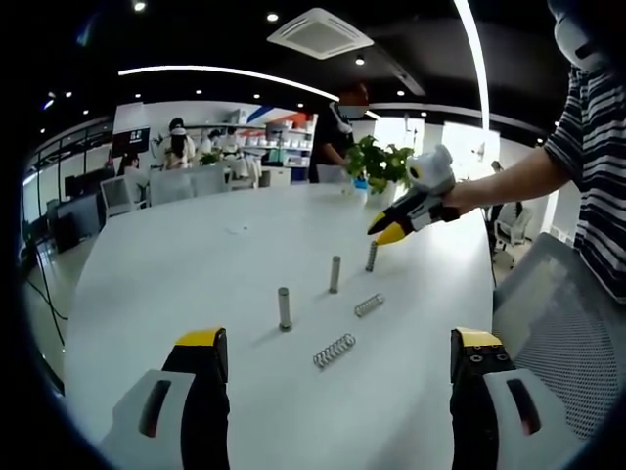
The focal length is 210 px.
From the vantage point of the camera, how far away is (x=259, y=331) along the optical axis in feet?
0.74

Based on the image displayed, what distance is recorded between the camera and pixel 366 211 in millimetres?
834

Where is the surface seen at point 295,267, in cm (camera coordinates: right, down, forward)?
(-6.4, 4.8, 37.8)

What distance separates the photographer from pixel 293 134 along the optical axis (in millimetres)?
4572

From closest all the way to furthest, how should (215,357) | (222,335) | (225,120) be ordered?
(215,357) → (222,335) → (225,120)

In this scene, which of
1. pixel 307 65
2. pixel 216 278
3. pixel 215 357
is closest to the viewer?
pixel 215 357

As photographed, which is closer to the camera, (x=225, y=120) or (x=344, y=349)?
(x=344, y=349)

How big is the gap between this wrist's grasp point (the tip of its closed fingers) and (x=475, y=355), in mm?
80

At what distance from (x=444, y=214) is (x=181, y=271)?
1.598 feet

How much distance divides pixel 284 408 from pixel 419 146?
15.638ft

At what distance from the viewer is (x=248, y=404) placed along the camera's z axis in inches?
5.22

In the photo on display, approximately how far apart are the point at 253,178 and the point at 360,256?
274.2 centimetres

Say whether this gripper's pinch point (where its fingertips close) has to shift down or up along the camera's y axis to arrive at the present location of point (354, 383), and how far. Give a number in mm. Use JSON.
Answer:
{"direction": "down", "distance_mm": 82}

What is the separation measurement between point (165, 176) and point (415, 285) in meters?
1.29

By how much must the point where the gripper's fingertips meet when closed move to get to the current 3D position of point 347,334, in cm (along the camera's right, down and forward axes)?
(1.8, 5.5, 12.0)

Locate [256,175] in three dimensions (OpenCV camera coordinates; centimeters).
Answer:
(-106.4, -95.2, 274.3)

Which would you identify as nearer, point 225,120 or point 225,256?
point 225,256

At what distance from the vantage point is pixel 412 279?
369 mm

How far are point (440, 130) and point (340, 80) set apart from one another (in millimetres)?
2332

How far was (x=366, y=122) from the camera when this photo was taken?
4595mm

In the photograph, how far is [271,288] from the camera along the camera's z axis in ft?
1.01

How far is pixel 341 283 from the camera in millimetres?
343

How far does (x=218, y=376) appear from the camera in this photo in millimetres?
62

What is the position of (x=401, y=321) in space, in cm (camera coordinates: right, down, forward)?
(9.9, 11.1, 26.2)

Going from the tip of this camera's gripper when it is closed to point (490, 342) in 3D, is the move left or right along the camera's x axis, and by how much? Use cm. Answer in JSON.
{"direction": "right", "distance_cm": 7.8}

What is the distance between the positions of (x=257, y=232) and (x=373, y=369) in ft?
1.47
